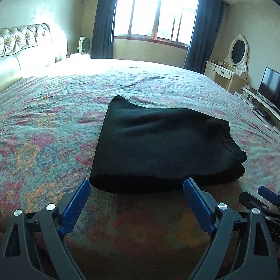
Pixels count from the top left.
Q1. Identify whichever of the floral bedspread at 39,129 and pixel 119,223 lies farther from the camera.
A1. the floral bedspread at 39,129

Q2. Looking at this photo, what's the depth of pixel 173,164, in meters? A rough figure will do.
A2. Close to 0.17 meters.

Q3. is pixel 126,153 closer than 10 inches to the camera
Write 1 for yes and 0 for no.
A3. 1

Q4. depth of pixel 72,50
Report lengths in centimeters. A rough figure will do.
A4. I'd say 175 centimeters.

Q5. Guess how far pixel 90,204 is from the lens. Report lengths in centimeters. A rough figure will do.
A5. Somewhere near 16 centimeters.

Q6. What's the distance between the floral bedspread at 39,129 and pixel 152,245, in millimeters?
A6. It comes to 350 millimeters.

